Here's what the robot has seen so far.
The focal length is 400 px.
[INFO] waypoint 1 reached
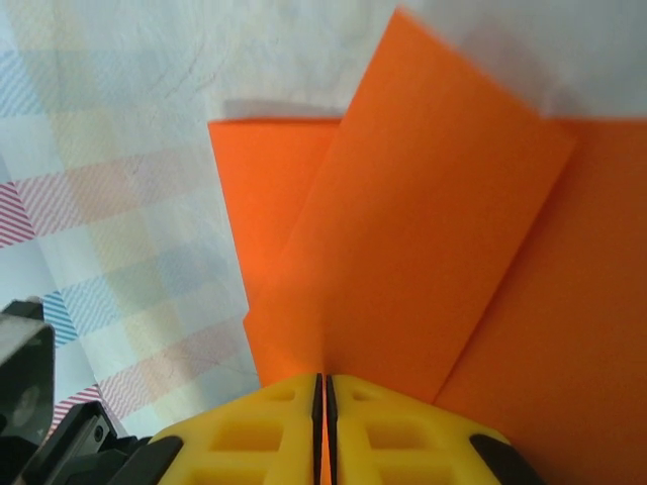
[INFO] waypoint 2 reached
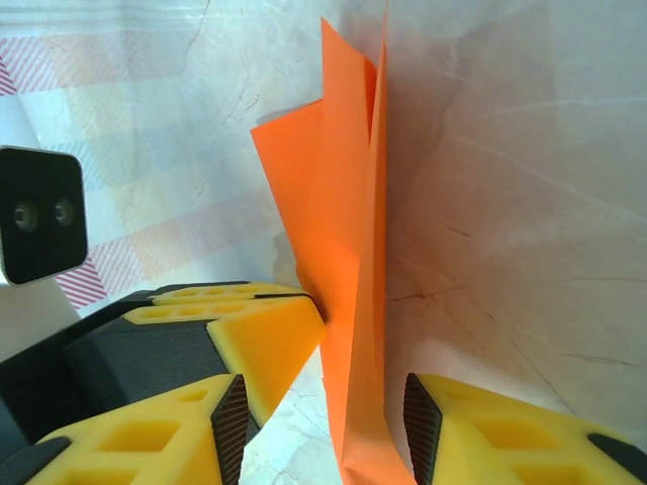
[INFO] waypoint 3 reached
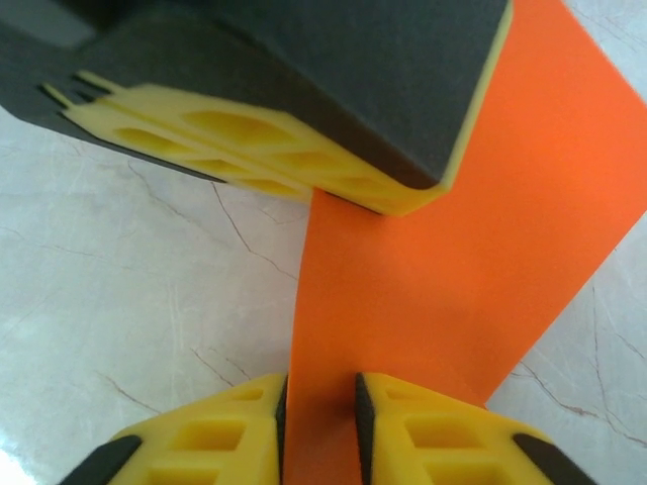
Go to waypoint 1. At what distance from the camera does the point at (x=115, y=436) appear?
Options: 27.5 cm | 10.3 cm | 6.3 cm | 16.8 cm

16.8 cm

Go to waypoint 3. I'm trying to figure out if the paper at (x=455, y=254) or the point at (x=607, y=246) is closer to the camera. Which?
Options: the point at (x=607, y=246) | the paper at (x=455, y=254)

the paper at (x=455, y=254)

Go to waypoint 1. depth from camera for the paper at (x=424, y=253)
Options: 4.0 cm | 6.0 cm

6.0 cm

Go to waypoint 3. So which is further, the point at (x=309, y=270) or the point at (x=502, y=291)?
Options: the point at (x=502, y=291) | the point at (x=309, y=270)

the point at (x=502, y=291)

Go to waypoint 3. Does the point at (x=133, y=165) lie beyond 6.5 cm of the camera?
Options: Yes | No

Yes

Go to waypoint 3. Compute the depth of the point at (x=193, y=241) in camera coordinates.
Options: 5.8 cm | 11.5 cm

11.5 cm

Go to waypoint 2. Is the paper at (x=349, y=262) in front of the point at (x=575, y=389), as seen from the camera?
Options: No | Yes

No

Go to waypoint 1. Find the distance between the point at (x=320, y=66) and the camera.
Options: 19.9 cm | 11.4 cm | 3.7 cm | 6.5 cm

6.5 cm

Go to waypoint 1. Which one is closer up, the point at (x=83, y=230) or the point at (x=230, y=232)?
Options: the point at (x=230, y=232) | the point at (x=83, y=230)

the point at (x=230, y=232)

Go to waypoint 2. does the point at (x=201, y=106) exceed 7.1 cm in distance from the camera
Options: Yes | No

Yes

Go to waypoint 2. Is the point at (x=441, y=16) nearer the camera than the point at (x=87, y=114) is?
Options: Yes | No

Yes

